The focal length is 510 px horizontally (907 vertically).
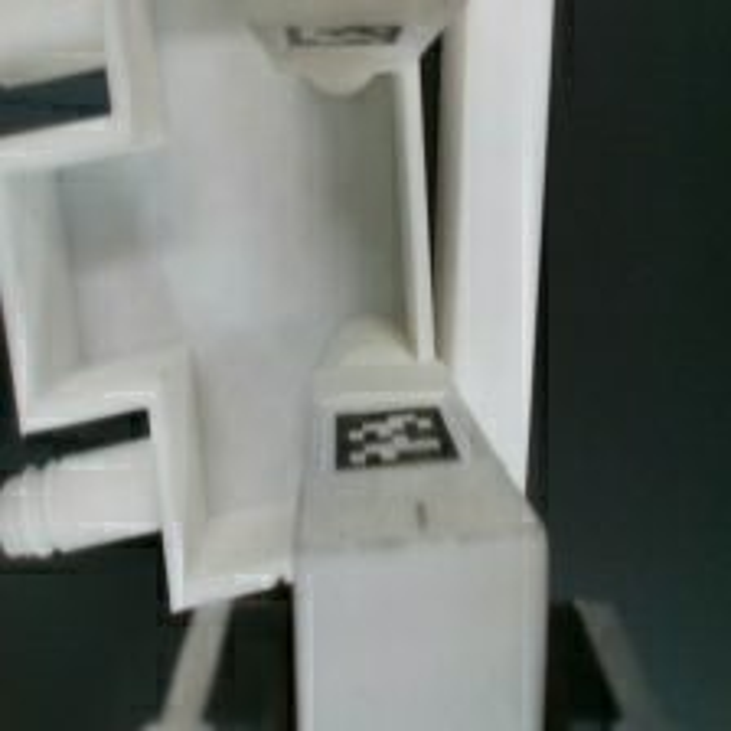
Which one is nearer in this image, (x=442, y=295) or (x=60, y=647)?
(x=442, y=295)

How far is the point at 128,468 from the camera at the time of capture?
0.447ft

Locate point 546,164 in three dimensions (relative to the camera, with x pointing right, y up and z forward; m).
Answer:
(0.052, 0.032, 0.153)

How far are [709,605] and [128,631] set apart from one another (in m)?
0.189

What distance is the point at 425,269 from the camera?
12.9 cm

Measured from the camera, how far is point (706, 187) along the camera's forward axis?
0.157 m

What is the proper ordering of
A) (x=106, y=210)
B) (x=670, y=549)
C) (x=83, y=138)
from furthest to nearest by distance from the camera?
(x=670, y=549)
(x=106, y=210)
(x=83, y=138)

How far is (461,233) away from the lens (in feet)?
0.407

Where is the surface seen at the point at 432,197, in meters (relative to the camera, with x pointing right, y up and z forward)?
(0.017, 0.026, 0.146)

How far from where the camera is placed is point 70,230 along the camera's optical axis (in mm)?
145

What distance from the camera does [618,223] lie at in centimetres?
15.7

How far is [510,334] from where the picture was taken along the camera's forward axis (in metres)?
0.127

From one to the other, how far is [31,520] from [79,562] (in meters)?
0.023

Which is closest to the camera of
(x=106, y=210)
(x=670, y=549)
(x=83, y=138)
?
(x=83, y=138)

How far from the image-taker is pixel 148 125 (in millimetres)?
133

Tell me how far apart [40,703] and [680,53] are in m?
0.224

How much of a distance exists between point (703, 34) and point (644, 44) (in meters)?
0.018

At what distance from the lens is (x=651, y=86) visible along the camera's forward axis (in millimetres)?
153

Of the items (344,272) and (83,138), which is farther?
(344,272)

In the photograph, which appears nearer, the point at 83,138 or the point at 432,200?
the point at 83,138

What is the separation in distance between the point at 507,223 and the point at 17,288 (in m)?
0.119

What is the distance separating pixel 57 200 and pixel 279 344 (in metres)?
0.064

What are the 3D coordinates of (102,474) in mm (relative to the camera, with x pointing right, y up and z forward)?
(-71, -17, 137)
